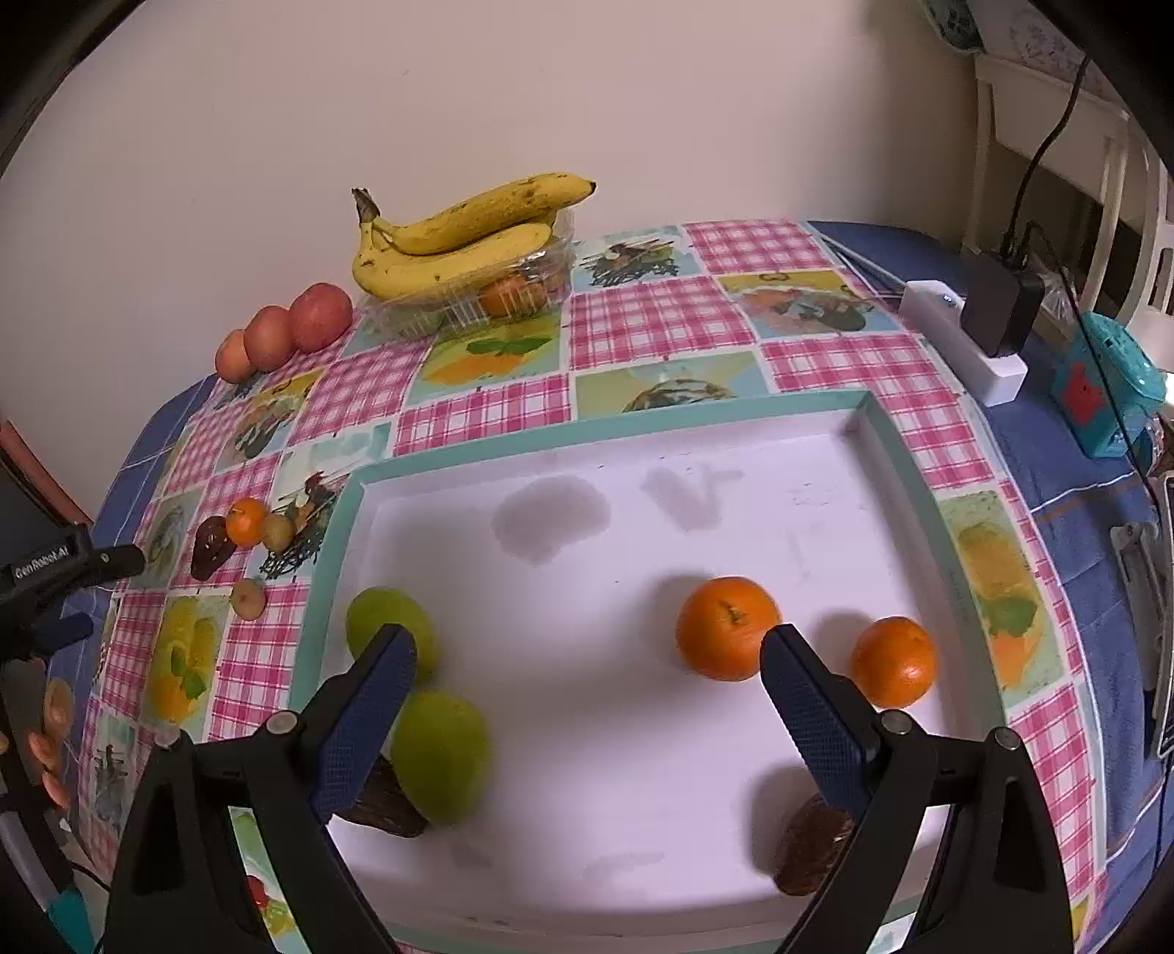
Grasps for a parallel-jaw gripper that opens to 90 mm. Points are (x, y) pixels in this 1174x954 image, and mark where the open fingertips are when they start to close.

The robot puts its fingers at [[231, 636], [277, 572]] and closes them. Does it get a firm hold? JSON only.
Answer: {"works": true}

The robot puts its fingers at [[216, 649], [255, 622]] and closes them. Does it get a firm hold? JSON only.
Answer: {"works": false, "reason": "slips"}

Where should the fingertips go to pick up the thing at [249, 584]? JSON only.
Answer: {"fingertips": [[234, 630], [268, 572]]}

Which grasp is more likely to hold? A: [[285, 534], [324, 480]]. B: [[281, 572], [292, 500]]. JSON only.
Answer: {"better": "B", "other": "finger_hits_object"}

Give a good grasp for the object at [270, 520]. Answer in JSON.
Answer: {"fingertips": [[262, 564], [300, 509]]}

